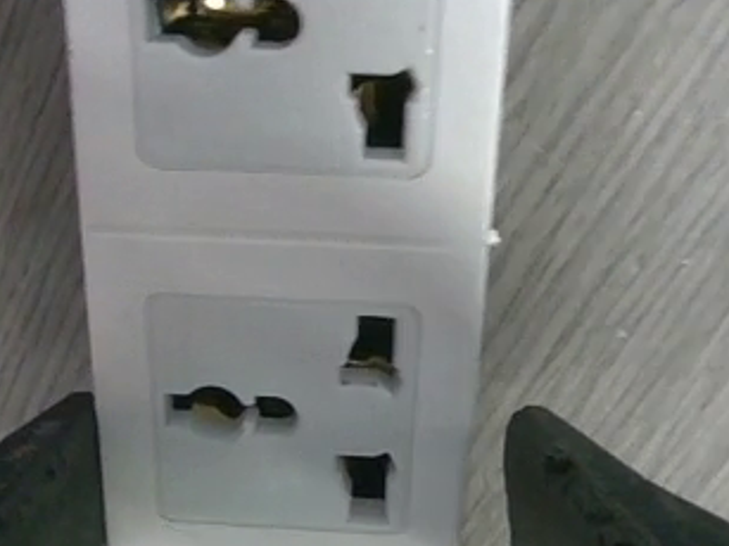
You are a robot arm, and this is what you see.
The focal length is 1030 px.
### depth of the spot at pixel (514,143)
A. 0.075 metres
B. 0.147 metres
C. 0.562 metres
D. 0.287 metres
B.

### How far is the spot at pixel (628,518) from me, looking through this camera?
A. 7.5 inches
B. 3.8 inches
B.

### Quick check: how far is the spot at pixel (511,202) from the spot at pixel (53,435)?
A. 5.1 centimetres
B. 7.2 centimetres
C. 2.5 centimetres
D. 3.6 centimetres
B.

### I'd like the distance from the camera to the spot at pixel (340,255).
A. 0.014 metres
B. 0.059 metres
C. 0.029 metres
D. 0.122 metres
D.

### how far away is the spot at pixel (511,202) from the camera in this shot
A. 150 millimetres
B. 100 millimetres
A.

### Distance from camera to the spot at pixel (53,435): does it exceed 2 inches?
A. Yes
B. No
A.

